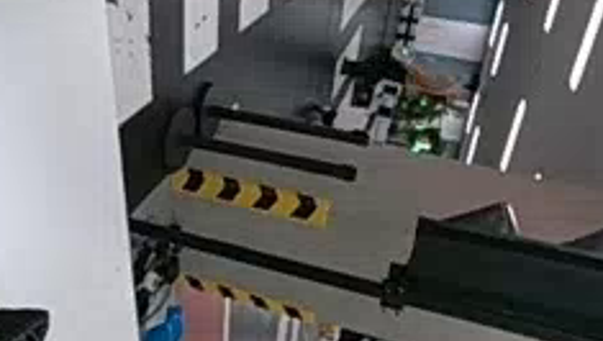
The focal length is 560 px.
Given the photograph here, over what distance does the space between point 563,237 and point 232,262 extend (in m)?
1.583

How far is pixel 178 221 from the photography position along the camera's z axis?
9.492 ft

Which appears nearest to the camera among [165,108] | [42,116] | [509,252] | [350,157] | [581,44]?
[42,116]

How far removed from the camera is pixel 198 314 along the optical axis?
11.799ft

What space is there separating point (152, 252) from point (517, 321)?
1646 millimetres

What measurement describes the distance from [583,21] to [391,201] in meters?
4.938

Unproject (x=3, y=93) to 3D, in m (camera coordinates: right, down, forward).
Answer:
(-0.259, -0.067, 0.462)

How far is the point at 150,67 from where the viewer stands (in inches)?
89.71

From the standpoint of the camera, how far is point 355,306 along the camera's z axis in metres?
2.829

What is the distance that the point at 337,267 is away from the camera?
275.0 centimetres

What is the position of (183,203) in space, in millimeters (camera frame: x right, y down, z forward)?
(-612, 169, 2843)

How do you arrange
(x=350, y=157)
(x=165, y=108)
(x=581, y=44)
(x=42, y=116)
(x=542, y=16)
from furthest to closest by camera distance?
(x=542, y=16) > (x=581, y=44) > (x=350, y=157) > (x=165, y=108) > (x=42, y=116)

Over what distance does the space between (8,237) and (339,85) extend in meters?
7.331

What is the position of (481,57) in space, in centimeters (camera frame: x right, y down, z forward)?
(477.2, -304.9, 1511.5)

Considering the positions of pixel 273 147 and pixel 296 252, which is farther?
pixel 273 147

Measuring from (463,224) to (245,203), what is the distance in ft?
3.623

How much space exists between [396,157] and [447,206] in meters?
0.480

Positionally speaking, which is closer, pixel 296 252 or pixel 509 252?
pixel 509 252

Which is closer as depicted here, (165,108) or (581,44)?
(165,108)

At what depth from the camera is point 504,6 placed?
42.939 ft

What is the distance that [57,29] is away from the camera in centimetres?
51.0

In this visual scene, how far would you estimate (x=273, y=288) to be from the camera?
2916mm

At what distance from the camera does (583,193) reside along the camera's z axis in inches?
117.24
